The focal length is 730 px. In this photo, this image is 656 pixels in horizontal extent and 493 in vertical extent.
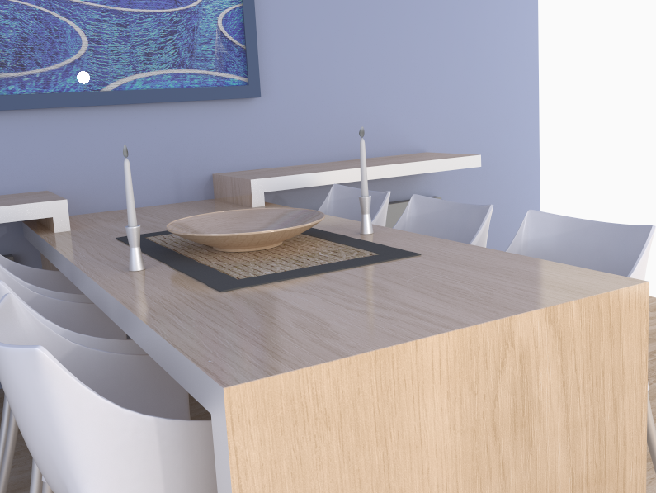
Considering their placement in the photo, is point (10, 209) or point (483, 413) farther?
point (10, 209)

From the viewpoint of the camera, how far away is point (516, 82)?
4427mm

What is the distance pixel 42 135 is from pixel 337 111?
4.85 feet

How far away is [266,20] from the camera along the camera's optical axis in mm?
3570

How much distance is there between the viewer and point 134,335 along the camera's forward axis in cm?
161

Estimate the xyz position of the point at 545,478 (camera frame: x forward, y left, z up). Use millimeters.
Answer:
(1539, -452, -480)

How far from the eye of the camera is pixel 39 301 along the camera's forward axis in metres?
2.11

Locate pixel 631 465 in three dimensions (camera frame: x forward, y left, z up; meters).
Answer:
(1.68, -0.69, -0.49)

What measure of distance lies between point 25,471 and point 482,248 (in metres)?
1.66

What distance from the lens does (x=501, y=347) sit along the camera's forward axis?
1.42 meters

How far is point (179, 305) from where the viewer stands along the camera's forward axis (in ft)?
5.39

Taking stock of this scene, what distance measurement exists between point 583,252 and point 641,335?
0.52 meters

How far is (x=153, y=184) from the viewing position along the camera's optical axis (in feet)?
11.2

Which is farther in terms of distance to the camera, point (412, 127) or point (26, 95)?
point (412, 127)

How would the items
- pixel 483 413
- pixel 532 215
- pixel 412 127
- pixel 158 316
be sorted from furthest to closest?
pixel 412 127 → pixel 532 215 → pixel 158 316 → pixel 483 413

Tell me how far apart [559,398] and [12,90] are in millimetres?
2495

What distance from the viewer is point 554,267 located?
1791mm

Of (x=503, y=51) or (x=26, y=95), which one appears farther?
(x=503, y=51)

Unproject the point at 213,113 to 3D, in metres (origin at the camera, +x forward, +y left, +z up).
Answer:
(3.50, 0.55, 0.64)

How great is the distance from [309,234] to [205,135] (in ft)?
4.29

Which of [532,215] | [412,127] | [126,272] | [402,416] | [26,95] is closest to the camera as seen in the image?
[402,416]

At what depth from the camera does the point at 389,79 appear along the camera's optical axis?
13.0 ft

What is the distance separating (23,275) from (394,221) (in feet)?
6.67
